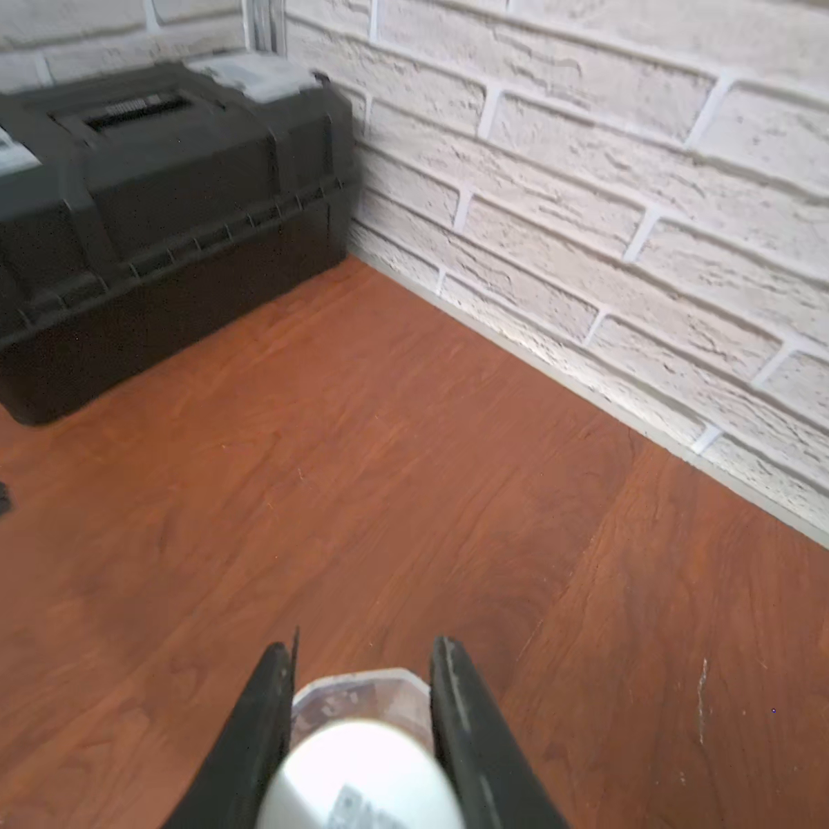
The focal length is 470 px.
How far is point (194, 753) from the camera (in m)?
0.271
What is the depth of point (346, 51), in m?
0.484
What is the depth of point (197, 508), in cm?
36.9
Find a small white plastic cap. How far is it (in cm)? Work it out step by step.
Location: (358, 778)
Endpoints: (275, 774), (444, 774)
Apparent span = 444 - 275 = 169 px
True span ≈ 2.5 cm
Distance = focal length × true span / apparent span = 470 × 2.5 / 169 = 7.0 cm
